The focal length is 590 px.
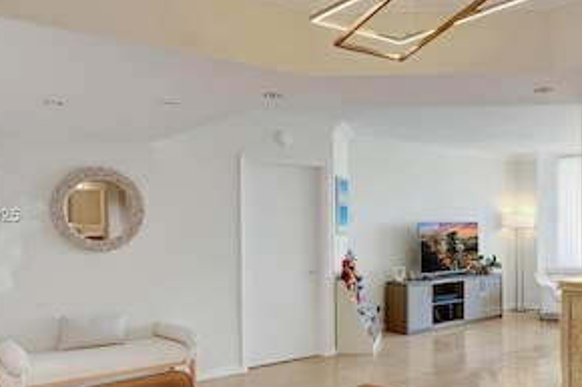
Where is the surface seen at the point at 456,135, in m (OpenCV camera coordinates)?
(2.03, -0.71, 7.03)

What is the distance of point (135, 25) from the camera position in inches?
99.8

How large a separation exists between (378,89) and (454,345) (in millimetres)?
4293

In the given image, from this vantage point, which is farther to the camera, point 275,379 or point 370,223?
point 370,223

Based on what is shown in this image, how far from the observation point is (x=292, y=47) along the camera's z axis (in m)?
2.91

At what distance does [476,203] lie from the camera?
8581mm

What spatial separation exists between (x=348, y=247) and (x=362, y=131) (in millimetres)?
1401

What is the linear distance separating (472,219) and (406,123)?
2854 millimetres

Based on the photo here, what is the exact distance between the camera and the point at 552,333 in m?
6.96

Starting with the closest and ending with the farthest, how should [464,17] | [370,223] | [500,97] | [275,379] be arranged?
[464,17] < [500,97] < [275,379] < [370,223]

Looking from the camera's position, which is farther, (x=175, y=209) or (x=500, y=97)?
(x=175, y=209)

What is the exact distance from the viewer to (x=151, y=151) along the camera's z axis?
5.55 metres

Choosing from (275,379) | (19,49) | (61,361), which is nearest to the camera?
(19,49)

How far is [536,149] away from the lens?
312 inches

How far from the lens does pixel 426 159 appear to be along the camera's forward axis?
8.08m

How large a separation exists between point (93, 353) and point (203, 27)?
3.11 meters

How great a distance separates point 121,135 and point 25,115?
91 centimetres

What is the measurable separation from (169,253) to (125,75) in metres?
2.82

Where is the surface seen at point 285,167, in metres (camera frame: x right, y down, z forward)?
(-0.01, -0.26, 6.27)

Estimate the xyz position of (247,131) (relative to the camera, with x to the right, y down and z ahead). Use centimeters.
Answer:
(-37, -59, 596)

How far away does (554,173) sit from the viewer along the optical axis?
8.38 meters

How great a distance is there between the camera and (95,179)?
210 inches
